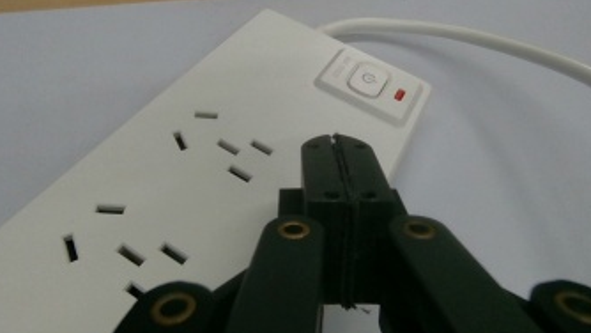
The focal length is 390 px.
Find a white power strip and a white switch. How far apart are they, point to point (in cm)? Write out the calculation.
White power strip: pixel (154, 213), depth ≈ 11.0 cm
White switch: pixel (367, 80), depth ≈ 15.4 cm
Gap across the image ≈ 8.3 cm
Depth gap = 15.4 - 11.0 = 4.4 cm
Total distance = √(gap across the image² + depth gap²) = √(8.3² + 4.4²) = 9.4 cm
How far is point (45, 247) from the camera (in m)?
0.101
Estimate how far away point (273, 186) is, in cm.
12.1
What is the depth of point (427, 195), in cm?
15.8
